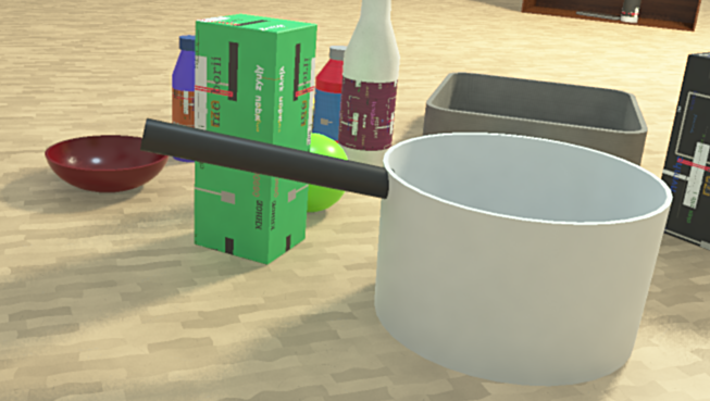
1. In the actual world, the surface at [373, 150] is how far from the surface at [382, 320]? Use inches. Reply in plain English.
That's roughly 12.2 inches.
2. What is the Euclidean distance between the bin at [538, 107] and the bowl at [104, 158]? Use inches. Reply in plain English.
Just about 25.7 inches.
3. Is the surface at [702, 151] farther from the camera than the bin at [538, 107]?
No
4. So how far away from us is the surface at [373, 150] in this picture? Use inches. Reply in plain English.
I'd estimate 33.5 inches.
5. Estimate, in the real 3D scene, the distance from the surface at [702, 151] to the surface at [457, 221]. Use inches. Reply in plain English.
Around 14.6 inches.
6. How distant is the surface at [635, 118] from the surface at [620, 94]? Use inches. Reply in plain English.
Approximately 5.5 inches.
